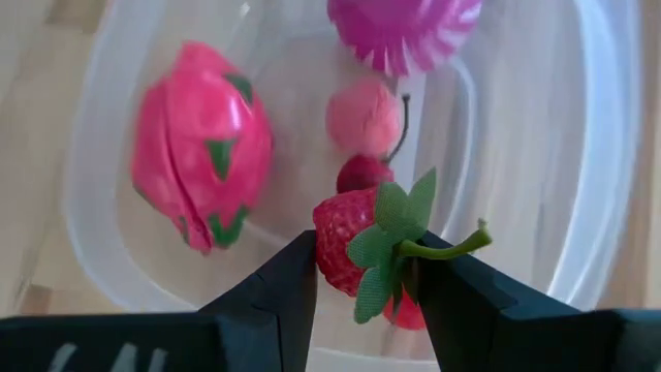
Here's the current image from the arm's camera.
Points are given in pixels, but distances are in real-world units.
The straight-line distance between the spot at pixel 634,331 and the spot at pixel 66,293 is 20 cm.
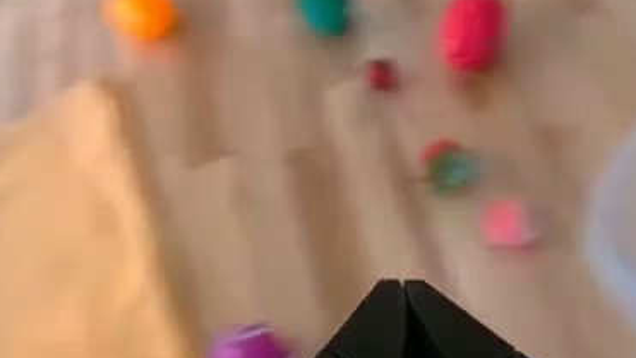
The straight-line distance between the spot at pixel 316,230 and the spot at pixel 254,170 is 7 cm.
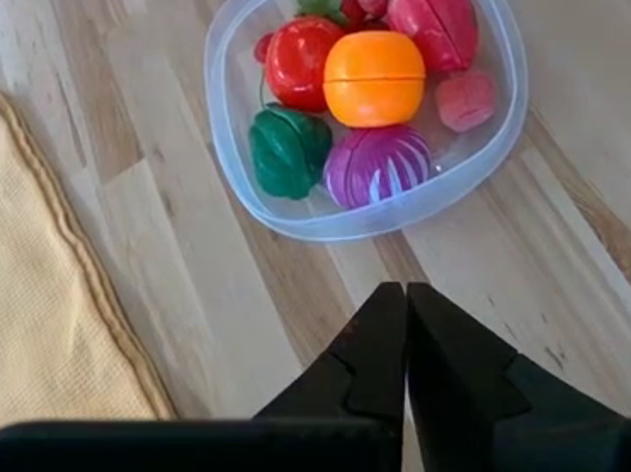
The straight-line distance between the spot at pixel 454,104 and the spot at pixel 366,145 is 5 cm.
